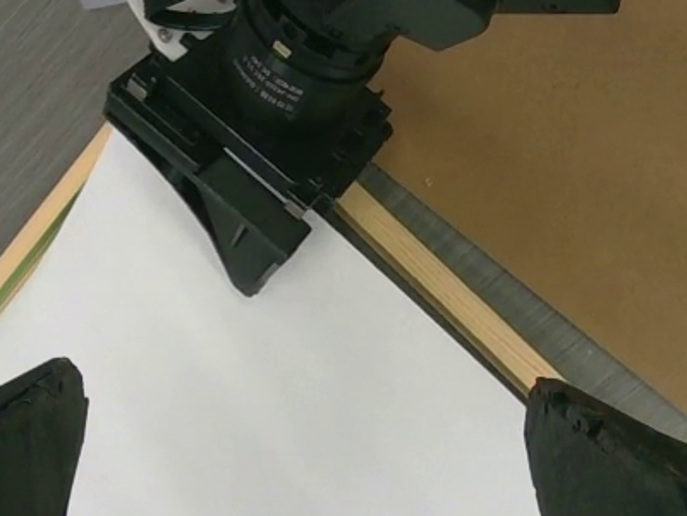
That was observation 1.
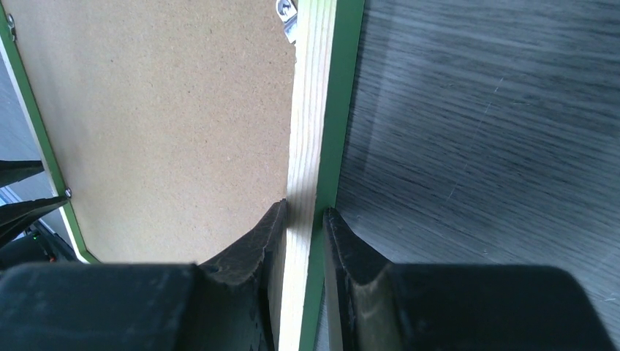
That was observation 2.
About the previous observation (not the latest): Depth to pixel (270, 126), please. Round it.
0.30 m
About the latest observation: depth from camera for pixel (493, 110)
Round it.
0.10 m
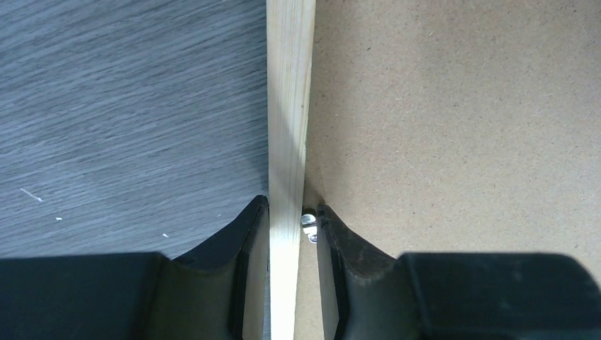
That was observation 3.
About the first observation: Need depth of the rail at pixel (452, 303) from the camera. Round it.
0.38 m
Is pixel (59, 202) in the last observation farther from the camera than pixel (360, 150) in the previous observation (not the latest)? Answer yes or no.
yes
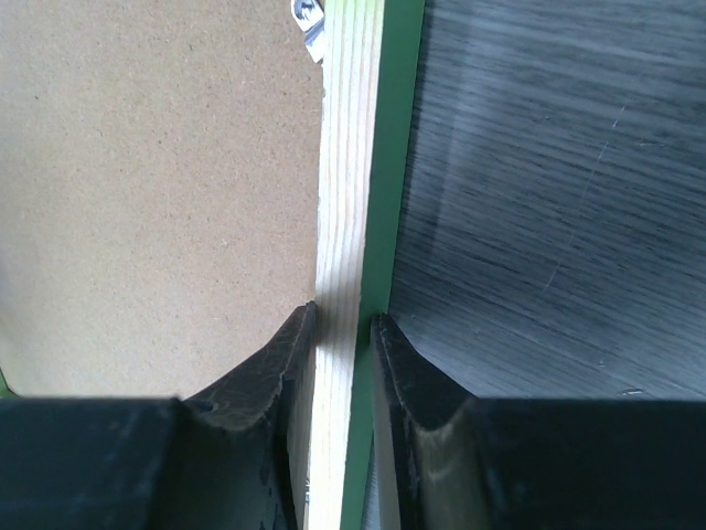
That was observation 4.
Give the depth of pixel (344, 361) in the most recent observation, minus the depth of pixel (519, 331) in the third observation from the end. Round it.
0.11 m
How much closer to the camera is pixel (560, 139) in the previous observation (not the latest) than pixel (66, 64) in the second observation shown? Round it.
0.13 m
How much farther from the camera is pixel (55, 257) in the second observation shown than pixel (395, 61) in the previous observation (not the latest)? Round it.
0.41 m
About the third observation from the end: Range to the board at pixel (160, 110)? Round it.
0.21 m
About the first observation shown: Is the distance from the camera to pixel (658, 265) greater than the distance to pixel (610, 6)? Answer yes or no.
yes
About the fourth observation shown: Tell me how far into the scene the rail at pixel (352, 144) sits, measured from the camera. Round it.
0.12 m
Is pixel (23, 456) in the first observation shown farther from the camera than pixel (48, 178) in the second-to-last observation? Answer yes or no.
no
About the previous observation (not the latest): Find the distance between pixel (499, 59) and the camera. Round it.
0.11 m
